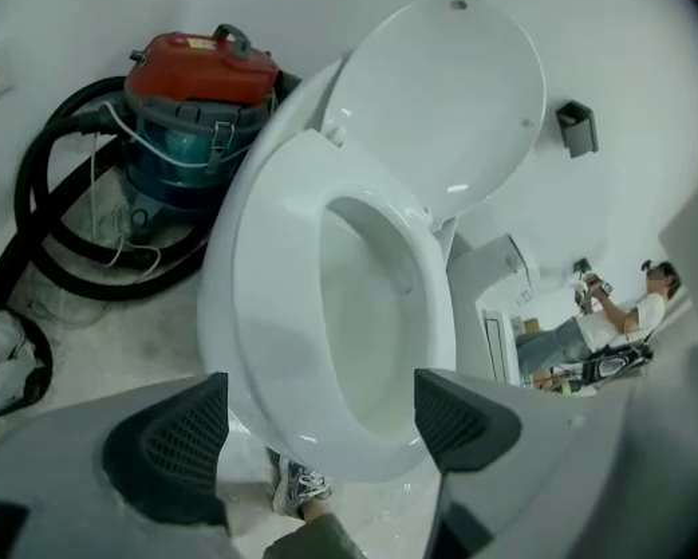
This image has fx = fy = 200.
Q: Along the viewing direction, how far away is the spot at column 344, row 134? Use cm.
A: Around 28.3 centimeters
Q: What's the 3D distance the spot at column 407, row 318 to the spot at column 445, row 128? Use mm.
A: Around 357 millimeters
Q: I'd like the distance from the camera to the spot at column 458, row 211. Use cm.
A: Around 41.1 centimeters
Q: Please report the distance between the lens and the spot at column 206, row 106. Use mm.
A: Around 231 millimeters
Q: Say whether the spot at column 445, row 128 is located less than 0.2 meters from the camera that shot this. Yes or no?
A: No
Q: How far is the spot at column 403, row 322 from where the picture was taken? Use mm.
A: Around 377 millimeters
